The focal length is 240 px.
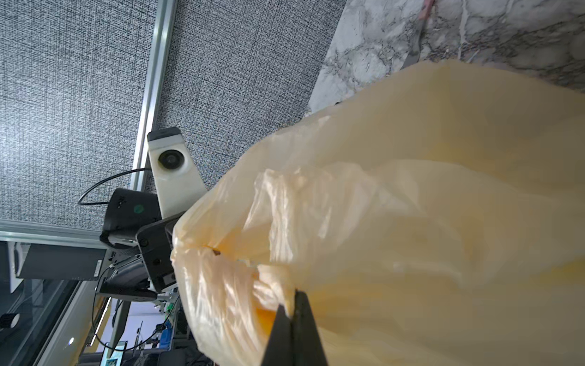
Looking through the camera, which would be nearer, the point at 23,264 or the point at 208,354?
the point at 208,354

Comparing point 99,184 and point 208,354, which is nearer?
point 208,354

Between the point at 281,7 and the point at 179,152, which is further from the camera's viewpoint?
the point at 281,7

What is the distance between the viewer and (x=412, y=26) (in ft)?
1.202

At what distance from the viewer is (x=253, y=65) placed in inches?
25.68

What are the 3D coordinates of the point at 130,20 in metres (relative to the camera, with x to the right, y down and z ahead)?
(-0.372, -0.347, 0.530)

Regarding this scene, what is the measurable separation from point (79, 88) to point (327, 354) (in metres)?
0.746

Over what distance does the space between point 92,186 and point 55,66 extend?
28.4cm

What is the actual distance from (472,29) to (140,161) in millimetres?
750

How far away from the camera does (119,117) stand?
0.608 meters

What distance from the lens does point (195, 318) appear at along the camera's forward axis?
0.129m

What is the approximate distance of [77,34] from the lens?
0.516m

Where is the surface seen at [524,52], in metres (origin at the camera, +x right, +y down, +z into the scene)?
(0.230, -0.121, 0.227)

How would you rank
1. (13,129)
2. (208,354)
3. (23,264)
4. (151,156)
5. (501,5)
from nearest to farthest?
(208,354) < (151,156) < (501,5) < (13,129) < (23,264)

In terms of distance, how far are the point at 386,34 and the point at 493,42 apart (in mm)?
205

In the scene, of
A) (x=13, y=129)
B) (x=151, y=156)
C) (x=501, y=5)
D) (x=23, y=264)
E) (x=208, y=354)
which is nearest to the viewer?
(x=208, y=354)

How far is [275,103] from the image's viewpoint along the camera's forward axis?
714 mm

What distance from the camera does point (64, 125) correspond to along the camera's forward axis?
1.912ft

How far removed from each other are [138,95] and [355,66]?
1.763ft

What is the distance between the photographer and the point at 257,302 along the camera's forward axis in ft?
0.370

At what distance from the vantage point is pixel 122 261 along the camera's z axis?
0.305 meters

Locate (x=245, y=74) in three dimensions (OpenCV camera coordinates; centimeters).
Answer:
(-13.4, -28.7, 65.6)

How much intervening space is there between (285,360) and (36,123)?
0.809 m
